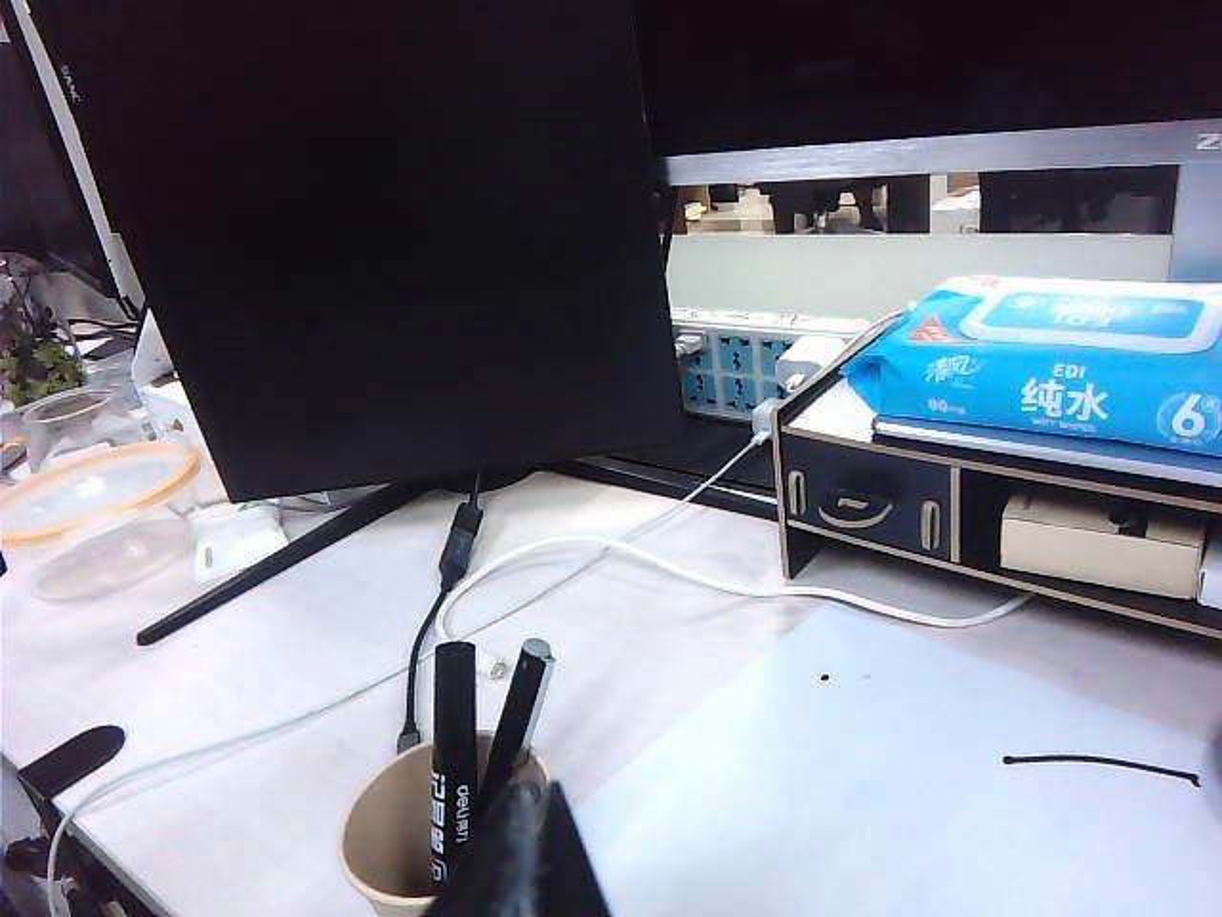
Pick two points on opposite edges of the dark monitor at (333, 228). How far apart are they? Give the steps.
Actual span ≈ 35.0 cm
Edge pixels: (130, 250), (651, 195)
Span in the image = √((651 − 130)² + (250 − 195)²) = 524 px
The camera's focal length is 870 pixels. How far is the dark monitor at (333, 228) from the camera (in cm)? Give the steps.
Distance from the camera = focal length × actual span / span in the image = 870 × 35.0 / 524 = 58.1 cm
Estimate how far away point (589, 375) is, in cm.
62.7
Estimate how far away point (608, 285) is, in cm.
59.4
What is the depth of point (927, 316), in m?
0.485
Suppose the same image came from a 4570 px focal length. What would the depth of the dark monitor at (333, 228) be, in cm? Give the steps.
Distance from the camera = focal length × actual span / span in the image = 4570 × 35.0 / 524 = 305.2 cm
